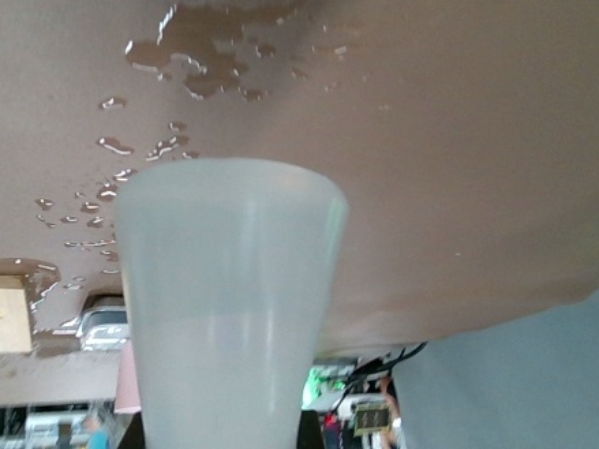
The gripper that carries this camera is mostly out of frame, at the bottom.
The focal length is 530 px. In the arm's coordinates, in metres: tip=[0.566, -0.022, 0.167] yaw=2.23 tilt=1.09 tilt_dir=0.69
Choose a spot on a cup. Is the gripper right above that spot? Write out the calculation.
Cup: pixel (228, 240)
Where the gripper would land: (206, 13)
Gap right in the picture ≈ 0.006 m
Gap up in the picture ≈ 0.056 m (as if seen from straight overhead; perspective puts the point's pixel below the landing spot)
Picture right, in the arm's axes = (cos(yaw), sin(yaw)) = (cos(2.23), sin(2.23)) = (-0.612, 0.790)
Picture up, in the arm's axes = (-sin(yaw), cos(yaw)) = (-0.790, -0.612)
Move = gap right * picture right + gap up * picture up = 0.006 * (-0.612, 0.790) + 0.056 * (-0.790, -0.612) = (-0.048, -0.030) m
Goal = tip + move = (0.566, -0.022) + (-0.048, -0.030) = (0.518, -0.052) m
Distance to move = sqrt((-0.048)^2 + (-0.030)^2) = 0.057 m
Lined up (within 0.02 m)? 0.057 >= 0.02, so no
